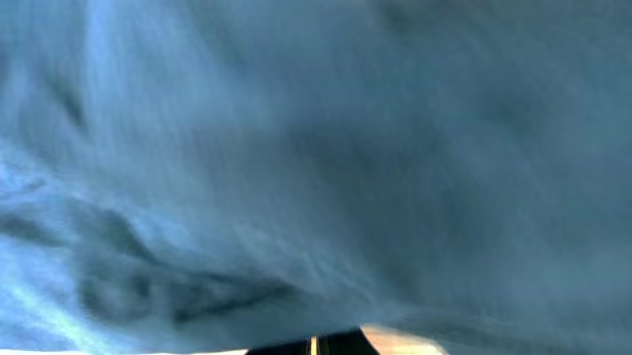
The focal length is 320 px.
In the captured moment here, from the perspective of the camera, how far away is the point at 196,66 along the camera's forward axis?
0.099m

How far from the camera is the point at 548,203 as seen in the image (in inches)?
4.33

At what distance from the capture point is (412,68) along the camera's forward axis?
0.334 feet

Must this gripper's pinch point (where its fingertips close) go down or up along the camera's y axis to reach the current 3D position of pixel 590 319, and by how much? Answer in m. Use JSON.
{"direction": "down", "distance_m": 0.018}

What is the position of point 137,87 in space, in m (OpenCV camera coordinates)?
(-0.057, -0.029, 0.100)

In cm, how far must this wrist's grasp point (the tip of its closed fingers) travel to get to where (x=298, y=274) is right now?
1.4

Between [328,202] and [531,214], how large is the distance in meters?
0.071

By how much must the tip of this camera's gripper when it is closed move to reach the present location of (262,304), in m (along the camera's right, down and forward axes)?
(-0.018, 0.010, 0.014)

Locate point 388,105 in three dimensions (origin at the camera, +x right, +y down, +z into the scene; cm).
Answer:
(2.3, -2.4, 10.4)

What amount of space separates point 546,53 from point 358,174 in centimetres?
7.0

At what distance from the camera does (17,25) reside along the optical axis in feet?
0.306

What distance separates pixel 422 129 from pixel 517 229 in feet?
0.164

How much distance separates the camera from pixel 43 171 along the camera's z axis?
105mm

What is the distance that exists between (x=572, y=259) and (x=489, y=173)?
1.78 inches

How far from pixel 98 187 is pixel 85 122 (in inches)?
0.85

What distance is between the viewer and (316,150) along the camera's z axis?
105mm

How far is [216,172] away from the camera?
0.106m

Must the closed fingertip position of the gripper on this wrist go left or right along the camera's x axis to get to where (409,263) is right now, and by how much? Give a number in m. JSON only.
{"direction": "right", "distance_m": 0.033}

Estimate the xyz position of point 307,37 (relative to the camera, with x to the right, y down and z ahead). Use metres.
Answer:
(-0.003, -0.043, 0.098)

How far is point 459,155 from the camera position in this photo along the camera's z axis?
0.107 meters

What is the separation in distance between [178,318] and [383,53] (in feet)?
0.374

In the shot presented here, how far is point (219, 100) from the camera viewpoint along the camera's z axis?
102mm
